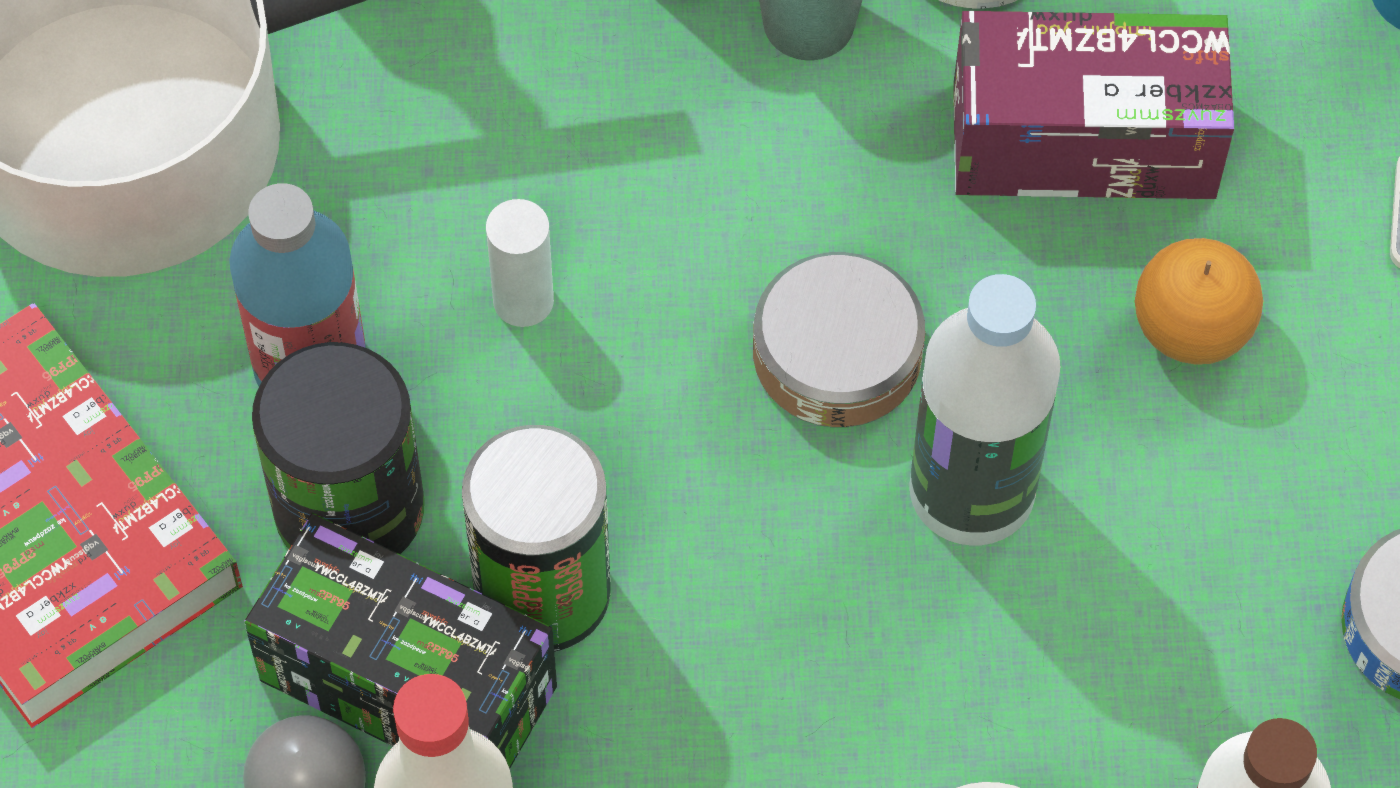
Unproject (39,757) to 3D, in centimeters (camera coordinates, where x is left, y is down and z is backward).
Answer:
(31.4, 17.3, -174.3)

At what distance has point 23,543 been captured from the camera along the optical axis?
1.760 metres

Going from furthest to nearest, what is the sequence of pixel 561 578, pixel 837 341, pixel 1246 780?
pixel 837 341, pixel 561 578, pixel 1246 780

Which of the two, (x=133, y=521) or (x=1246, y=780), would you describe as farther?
(x=133, y=521)

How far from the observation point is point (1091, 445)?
1.821 metres

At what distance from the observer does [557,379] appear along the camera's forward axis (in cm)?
183.6

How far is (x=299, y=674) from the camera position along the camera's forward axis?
172.3 centimetres

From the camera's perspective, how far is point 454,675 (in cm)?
168.4

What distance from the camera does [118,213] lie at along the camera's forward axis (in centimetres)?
180.4

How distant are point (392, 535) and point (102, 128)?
0.293 meters

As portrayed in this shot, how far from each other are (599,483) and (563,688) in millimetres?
133

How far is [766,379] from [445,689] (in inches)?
14.19

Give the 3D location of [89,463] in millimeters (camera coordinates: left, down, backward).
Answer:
(296, 34, -1780)

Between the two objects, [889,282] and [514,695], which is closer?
[514,695]

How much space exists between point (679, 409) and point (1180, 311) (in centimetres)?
25.2

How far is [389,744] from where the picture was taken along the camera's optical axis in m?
1.745

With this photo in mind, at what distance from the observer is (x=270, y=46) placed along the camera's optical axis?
1.926 metres
